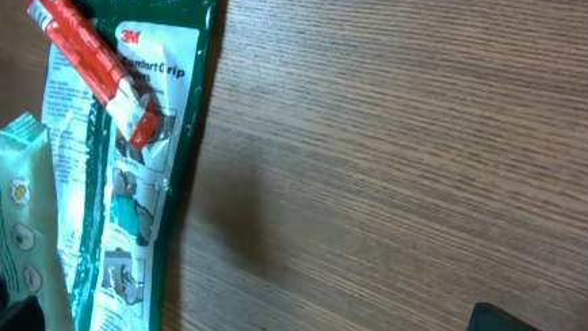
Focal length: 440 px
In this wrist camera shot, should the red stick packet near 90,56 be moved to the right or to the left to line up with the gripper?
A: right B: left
A
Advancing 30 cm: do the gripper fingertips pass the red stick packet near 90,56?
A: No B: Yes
B
